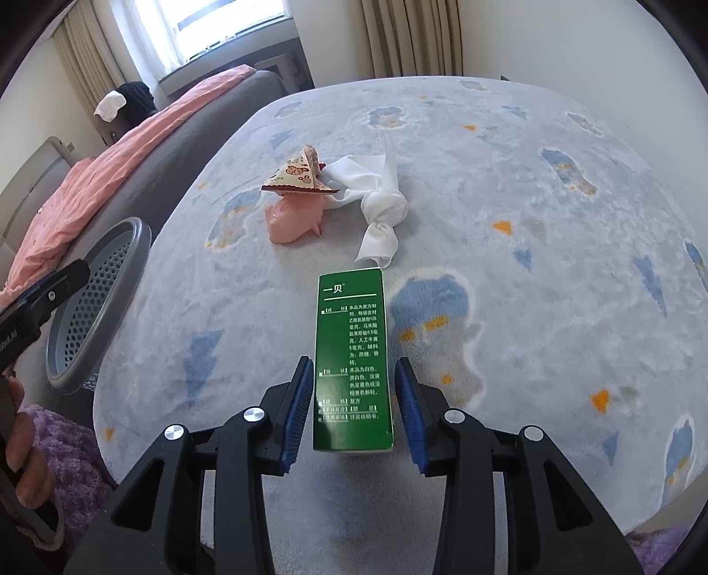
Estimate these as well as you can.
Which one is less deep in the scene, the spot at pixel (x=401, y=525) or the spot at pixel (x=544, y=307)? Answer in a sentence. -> The spot at pixel (x=401, y=525) is nearer.
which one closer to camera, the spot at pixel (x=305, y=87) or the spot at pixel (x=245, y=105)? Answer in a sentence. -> I'd say the spot at pixel (x=245, y=105).
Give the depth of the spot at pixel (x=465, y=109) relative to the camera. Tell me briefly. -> Depth: 28.8 centimetres.
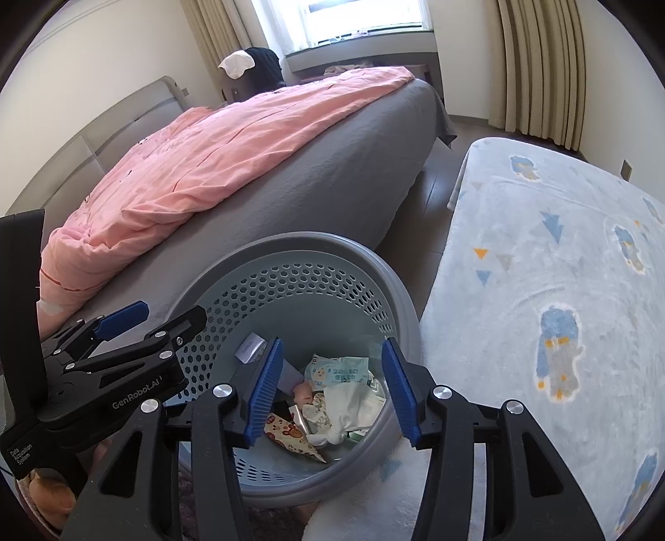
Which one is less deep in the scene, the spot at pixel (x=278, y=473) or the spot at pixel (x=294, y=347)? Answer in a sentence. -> The spot at pixel (x=278, y=473) is nearer.
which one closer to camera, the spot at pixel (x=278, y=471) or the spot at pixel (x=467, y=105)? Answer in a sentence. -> I'd say the spot at pixel (x=278, y=471).
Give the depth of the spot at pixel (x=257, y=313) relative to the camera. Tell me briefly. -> Depth: 33.7 centimetres.
